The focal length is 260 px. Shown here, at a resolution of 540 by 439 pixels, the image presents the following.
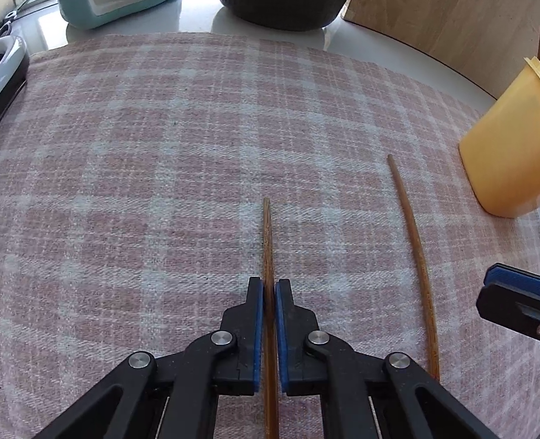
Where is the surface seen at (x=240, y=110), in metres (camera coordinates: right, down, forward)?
(-0.020, -0.075, 0.169)

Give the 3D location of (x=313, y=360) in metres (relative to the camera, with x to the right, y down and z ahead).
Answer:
(0.014, 0.043, 0.072)

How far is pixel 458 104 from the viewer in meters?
0.274

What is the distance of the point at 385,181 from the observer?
0.174 metres

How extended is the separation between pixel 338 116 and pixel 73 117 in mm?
200

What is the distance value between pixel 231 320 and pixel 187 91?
0.513 feet

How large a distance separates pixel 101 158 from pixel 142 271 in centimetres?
7.6

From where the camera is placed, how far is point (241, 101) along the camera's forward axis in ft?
0.565

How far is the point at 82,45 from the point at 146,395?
29.5 cm

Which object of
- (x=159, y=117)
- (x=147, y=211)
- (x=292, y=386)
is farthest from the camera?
(x=159, y=117)

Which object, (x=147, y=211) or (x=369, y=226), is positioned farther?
(x=369, y=226)

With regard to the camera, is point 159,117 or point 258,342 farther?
point 159,117

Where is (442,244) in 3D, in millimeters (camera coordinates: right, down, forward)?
(130, 18, 167)

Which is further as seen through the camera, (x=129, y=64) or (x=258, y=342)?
(x=129, y=64)

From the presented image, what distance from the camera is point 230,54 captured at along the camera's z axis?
193 millimetres

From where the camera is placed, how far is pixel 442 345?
0.136 metres

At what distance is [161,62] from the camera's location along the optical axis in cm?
17.4

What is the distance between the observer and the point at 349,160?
0.173 m

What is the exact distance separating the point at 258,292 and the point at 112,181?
103mm

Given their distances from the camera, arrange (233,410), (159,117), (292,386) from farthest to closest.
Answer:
(159,117)
(233,410)
(292,386)

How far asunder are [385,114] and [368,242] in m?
0.128

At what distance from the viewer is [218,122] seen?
0.160m

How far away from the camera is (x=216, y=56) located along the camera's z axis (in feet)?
0.619
